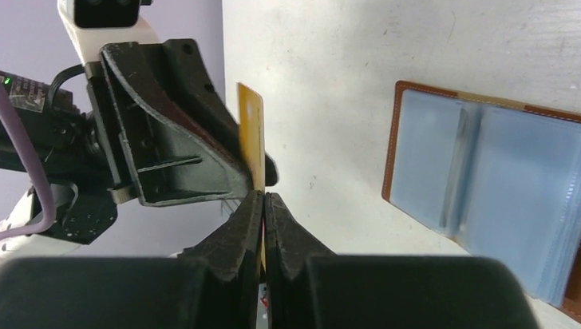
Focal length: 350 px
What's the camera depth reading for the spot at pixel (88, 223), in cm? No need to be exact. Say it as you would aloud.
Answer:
Thirty-one centimetres
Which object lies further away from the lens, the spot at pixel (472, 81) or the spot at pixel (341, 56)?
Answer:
The spot at pixel (341, 56)
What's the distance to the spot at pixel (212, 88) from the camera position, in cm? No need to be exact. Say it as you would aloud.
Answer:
Twenty-two centimetres
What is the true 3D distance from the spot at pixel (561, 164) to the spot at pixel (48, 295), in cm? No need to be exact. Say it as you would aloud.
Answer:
Twenty-one centimetres
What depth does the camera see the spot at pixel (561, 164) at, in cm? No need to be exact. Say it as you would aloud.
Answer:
Eighteen centimetres
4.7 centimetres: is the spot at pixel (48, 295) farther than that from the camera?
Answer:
No
